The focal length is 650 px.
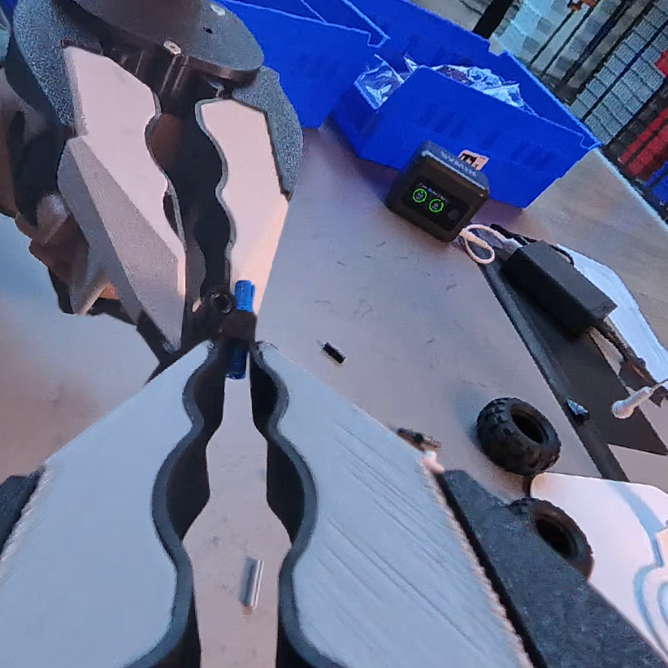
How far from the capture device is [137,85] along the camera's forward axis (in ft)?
0.64

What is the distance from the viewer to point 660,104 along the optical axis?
5200 millimetres

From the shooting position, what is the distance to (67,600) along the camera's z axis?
2.71 inches

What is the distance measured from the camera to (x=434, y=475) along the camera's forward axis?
0.10 meters

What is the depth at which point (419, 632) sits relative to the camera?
0.07m

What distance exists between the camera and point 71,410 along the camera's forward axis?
0.941 feet

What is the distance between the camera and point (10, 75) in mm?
180
